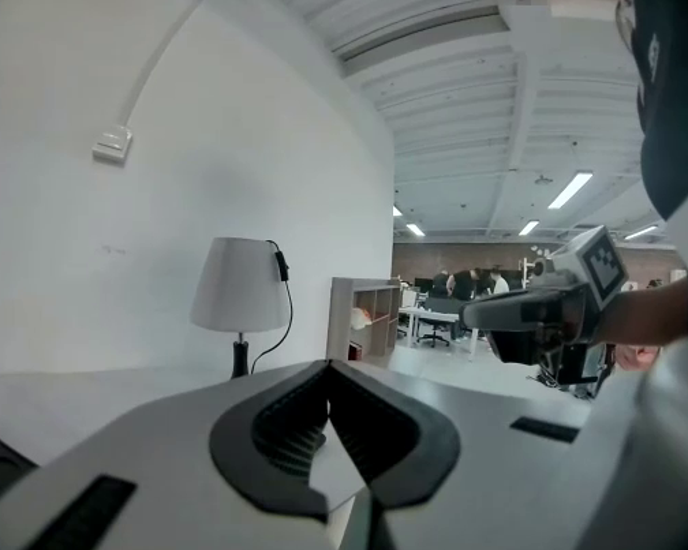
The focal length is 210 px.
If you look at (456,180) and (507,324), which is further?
(456,180)

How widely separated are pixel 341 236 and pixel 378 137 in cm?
113.7

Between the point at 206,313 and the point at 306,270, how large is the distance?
646 millimetres

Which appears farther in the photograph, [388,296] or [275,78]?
[388,296]

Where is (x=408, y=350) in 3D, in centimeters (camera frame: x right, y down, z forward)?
(59.4, 68.6, 180.9)

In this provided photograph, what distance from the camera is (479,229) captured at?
12.898 ft

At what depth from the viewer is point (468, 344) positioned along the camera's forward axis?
368.1cm

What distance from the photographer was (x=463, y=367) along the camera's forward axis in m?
2.774

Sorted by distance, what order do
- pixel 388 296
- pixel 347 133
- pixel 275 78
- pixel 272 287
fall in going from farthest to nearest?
pixel 388 296, pixel 347 133, pixel 275 78, pixel 272 287

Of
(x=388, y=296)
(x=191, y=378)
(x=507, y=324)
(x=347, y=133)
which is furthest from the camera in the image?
(x=388, y=296)

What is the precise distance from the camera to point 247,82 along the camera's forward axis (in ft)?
1.833

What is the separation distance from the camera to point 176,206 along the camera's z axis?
0.459 metres

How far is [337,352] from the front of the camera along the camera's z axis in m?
1.110

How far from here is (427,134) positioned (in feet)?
6.148

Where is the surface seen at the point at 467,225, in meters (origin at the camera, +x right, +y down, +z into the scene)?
(2.498, -0.955, 3.782)

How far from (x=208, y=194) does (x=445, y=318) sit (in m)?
3.436

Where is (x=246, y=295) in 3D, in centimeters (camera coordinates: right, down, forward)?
(-17.1, 3.8, 33.9)

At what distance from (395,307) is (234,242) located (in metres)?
1.535

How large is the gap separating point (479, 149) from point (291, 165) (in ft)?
7.713

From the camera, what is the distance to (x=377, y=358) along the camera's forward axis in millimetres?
1574

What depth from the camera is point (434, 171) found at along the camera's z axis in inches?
102.31

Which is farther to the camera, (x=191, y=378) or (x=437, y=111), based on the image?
(x=437, y=111)

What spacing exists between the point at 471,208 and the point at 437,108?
2.667 m
